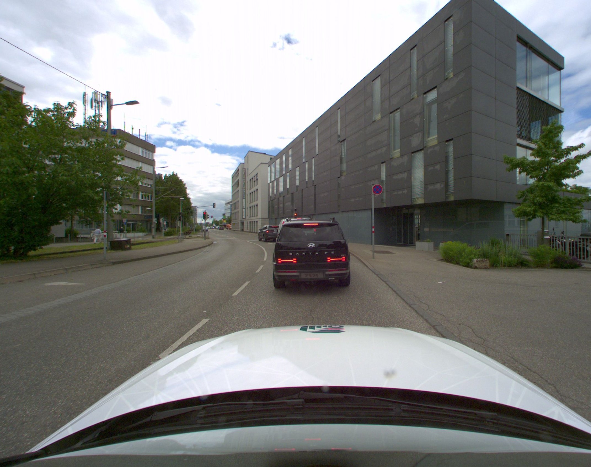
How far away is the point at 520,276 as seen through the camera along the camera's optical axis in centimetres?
715

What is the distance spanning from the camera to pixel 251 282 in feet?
24.6

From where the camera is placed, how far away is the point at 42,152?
35.5ft

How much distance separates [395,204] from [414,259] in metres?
7.48

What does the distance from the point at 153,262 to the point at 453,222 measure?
17293 mm

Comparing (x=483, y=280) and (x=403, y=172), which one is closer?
(x=483, y=280)

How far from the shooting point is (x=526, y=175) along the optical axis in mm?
9624

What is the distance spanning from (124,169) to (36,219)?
3.85 meters

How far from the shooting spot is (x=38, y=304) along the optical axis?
6.33 m

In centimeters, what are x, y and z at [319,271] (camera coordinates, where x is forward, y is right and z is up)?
(595, 57, -83)

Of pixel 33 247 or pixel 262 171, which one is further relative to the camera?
pixel 262 171

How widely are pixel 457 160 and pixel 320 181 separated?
54.4 feet

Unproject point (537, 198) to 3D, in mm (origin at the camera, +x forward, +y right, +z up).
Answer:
(8869, 8760, 1239)

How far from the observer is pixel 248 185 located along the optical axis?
69488 millimetres

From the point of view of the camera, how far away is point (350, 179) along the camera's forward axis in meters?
22.6

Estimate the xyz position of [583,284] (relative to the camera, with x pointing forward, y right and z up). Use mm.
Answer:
(5969, 7052, -1237)

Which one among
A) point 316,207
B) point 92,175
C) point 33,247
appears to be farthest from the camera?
point 316,207

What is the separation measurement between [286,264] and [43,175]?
1245 centimetres

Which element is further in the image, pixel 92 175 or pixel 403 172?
pixel 403 172

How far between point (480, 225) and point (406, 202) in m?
4.46

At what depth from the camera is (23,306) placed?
20.1 feet

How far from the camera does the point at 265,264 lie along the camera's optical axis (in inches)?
429

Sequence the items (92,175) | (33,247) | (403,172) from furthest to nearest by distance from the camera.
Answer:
(403,172)
(33,247)
(92,175)
